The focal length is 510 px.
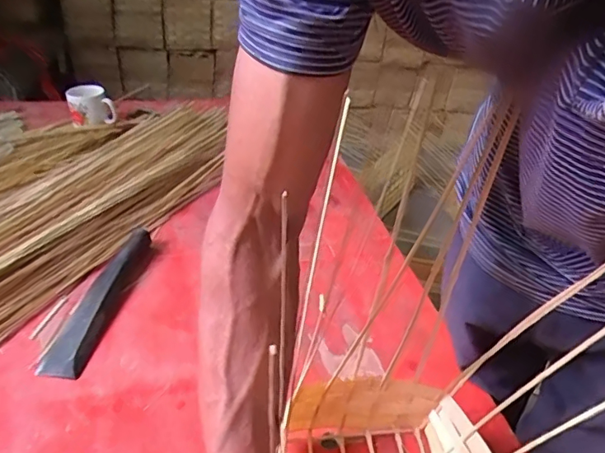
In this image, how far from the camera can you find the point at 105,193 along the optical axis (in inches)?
34.94

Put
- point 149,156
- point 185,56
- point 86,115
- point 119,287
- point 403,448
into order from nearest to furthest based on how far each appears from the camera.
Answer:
point 403,448
point 119,287
point 149,156
point 86,115
point 185,56

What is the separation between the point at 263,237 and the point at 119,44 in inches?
69.38

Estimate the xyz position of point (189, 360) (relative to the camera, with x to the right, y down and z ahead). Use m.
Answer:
(-0.146, 0.174, 0.659)

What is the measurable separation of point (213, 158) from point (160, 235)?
27.1 cm

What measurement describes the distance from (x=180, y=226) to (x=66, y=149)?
1.160 ft

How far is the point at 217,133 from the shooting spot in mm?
1124

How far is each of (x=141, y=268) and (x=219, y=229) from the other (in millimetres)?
452

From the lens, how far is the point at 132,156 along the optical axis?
0.99 meters

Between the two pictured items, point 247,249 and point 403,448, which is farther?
point 403,448

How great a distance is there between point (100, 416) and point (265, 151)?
16.61 inches

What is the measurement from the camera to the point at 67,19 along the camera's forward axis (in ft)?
6.00

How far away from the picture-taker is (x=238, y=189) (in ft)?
1.17

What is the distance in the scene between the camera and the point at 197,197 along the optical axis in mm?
966

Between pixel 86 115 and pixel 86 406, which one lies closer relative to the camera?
pixel 86 406

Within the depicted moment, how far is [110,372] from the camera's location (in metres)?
0.63

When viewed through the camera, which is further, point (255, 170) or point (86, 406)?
point (86, 406)

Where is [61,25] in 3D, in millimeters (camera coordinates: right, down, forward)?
(-865, -720, 1817)

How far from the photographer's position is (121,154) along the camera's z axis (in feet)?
3.25

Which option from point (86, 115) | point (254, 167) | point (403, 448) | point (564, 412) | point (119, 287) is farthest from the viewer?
point (86, 115)

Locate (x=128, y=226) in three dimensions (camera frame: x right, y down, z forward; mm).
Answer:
(-292, -1, 848)

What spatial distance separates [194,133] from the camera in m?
1.10

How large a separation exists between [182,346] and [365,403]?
10.17 inches
